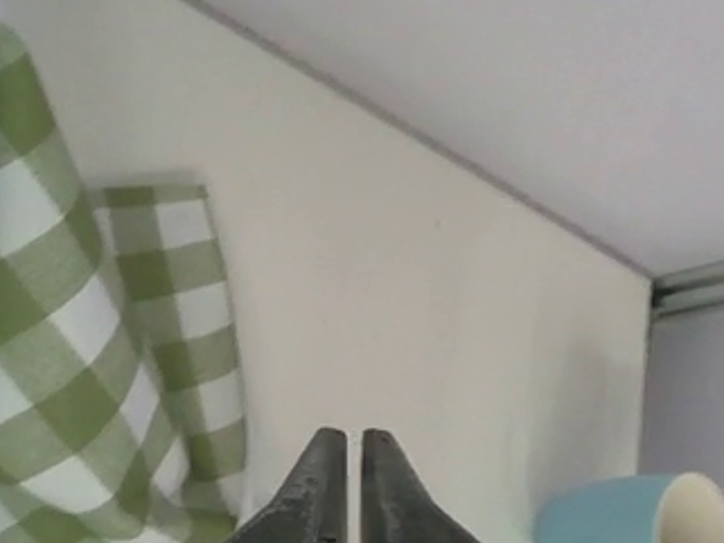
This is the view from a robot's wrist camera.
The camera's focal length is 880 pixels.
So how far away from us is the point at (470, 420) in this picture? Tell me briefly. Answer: I'd estimate 569mm.
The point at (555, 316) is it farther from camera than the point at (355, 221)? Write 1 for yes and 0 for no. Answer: 1
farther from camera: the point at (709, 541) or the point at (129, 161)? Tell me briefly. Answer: The point at (709, 541) is deeper.
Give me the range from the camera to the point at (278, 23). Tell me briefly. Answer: Roughly 520mm from the viewpoint.
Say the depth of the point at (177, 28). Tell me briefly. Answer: Somewhere near 502mm.
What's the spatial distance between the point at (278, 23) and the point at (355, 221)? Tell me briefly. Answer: I get 124mm.
